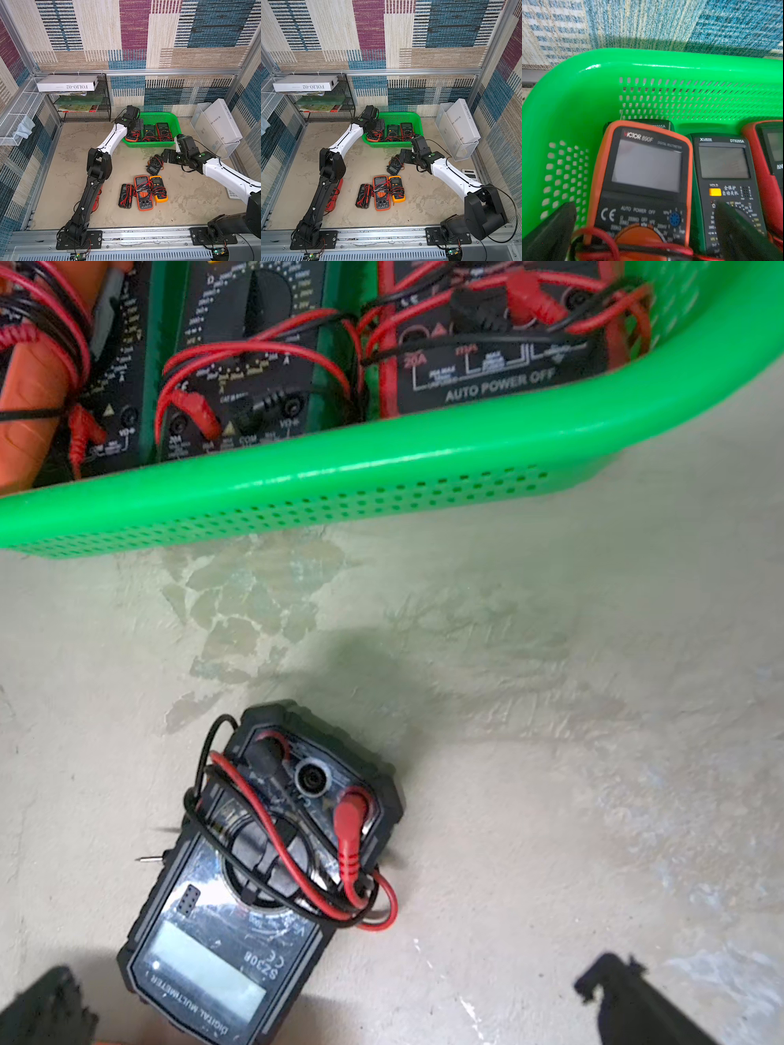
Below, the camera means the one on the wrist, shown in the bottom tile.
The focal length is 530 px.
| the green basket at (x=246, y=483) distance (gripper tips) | 12cm. |
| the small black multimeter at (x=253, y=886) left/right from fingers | Left by 3cm. |
